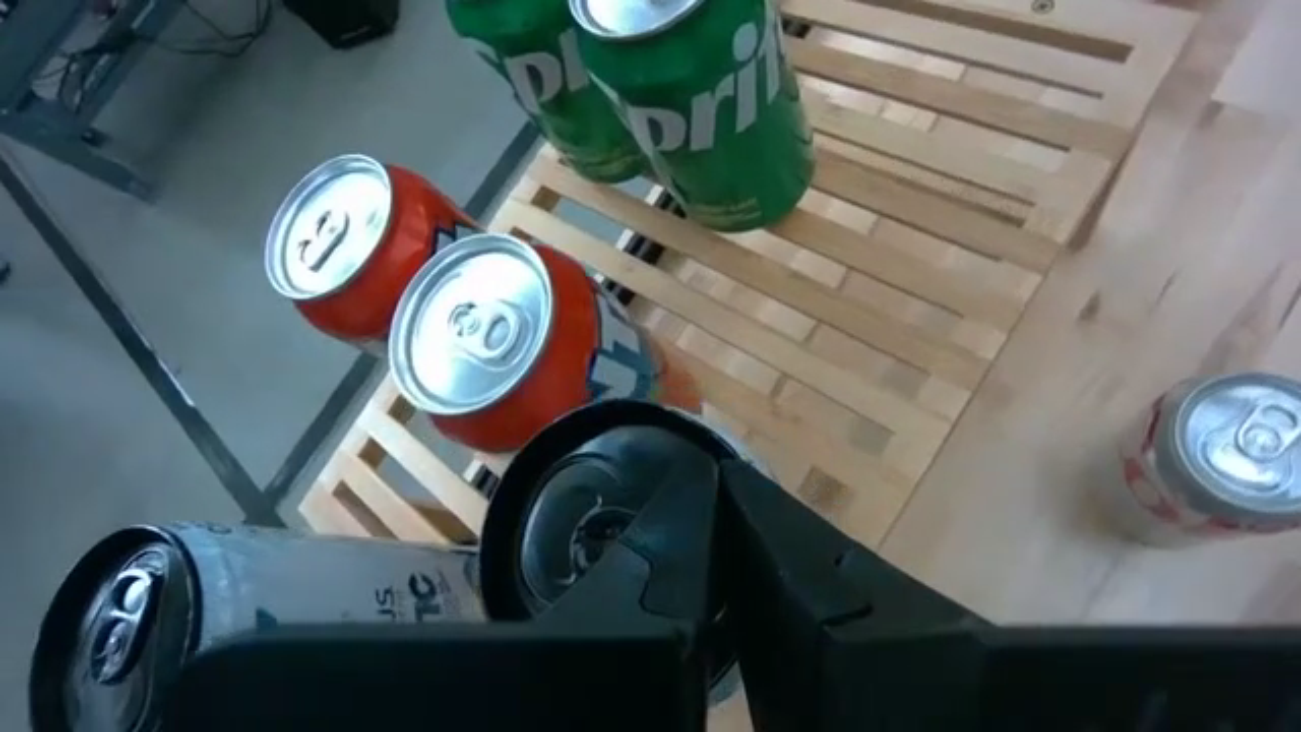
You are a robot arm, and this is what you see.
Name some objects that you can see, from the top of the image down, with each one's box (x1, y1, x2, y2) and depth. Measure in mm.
green soda can: [569, 0, 813, 232]; 208 mm
green soda can: [447, 0, 646, 183]; 241 mm
wooden slatted rack: [301, 0, 1195, 545]; 279 mm
orange soda can: [264, 155, 478, 356]; 212 mm
orange soda can: [388, 234, 701, 453]; 179 mm
white and red can: [1108, 372, 1301, 547]; 249 mm
black soda can: [28, 523, 484, 732]; 150 mm

